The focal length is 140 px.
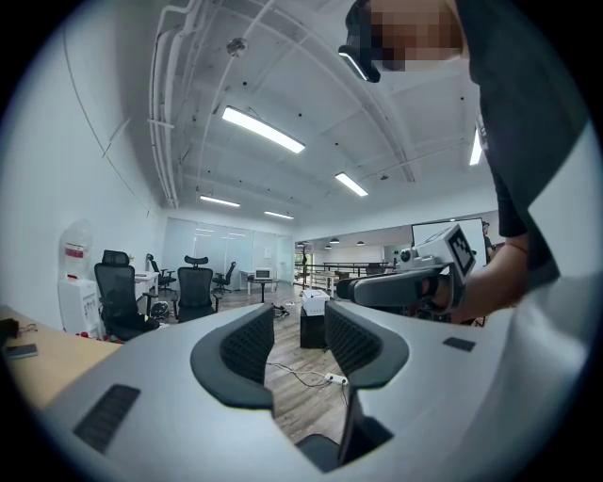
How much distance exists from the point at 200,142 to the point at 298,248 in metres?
5.243

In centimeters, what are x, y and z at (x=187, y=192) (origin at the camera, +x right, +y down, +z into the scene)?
(-414.3, -160.8, 432.1)

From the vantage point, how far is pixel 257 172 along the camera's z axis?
4.172 metres

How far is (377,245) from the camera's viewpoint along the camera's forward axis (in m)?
5.125

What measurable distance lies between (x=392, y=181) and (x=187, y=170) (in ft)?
21.244

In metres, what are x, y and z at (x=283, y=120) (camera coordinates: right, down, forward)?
(-0.317, -2.256, 2.298)

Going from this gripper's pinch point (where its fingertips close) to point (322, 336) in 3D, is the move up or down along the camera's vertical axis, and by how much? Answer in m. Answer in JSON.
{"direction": "down", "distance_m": 1.303}

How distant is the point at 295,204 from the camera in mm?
6234

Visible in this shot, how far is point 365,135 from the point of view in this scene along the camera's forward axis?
97.74 inches

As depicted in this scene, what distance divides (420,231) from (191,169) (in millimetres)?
5874

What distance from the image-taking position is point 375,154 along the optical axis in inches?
118.54

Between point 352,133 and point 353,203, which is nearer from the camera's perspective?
point 352,133

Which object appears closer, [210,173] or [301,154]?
[301,154]

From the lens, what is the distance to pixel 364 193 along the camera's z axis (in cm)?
338.1

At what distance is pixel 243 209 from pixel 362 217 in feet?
15.467

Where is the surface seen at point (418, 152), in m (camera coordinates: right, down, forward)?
(2.768, -1.933, 2.436)

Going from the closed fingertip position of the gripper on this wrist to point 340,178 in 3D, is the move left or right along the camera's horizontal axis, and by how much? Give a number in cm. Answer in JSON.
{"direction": "right", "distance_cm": 84.8}

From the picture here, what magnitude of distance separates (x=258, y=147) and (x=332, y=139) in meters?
1.757

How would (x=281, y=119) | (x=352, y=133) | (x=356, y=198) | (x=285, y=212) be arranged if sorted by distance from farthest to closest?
1. (x=285, y=212)
2. (x=356, y=198)
3. (x=352, y=133)
4. (x=281, y=119)

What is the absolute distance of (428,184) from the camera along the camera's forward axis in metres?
3.258

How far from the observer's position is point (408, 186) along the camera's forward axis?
3.710 m

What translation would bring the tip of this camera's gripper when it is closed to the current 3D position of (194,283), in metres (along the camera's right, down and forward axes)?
(-1.571, 0.663, 1.671)

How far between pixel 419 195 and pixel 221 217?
688.4 cm

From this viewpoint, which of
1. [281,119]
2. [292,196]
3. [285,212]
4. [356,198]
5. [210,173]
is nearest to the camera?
[281,119]

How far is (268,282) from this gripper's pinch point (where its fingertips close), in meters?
3.266

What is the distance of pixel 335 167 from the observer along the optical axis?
12.304 ft

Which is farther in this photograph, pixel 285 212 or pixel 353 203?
pixel 285 212
